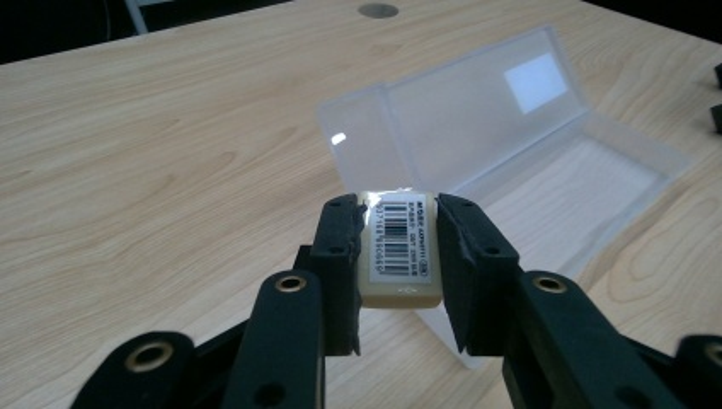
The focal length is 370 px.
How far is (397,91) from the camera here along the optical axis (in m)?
0.202

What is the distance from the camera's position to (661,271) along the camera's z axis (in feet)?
0.660

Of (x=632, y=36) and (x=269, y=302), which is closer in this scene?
(x=269, y=302)

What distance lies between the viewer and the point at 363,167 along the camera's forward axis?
185 millimetres

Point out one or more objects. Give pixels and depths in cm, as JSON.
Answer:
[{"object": "barcode label", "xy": [399, 247], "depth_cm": 8.9}]

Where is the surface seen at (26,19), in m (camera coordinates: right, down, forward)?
(-1.190, -0.658, 1.309)

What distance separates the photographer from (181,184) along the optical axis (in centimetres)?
23.8

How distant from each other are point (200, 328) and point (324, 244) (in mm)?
127

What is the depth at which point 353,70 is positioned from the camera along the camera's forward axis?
34.5cm

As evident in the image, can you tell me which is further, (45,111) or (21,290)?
(45,111)

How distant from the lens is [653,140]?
25.8 centimetres

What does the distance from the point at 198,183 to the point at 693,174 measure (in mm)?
339

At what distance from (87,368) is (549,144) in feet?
0.977

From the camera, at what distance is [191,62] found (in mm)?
350

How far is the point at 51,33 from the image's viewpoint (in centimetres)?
137.2

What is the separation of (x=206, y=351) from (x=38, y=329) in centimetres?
16.6

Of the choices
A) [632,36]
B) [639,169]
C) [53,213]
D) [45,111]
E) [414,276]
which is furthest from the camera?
[632,36]

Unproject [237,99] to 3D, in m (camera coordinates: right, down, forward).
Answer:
(-0.103, -0.088, 0.308)
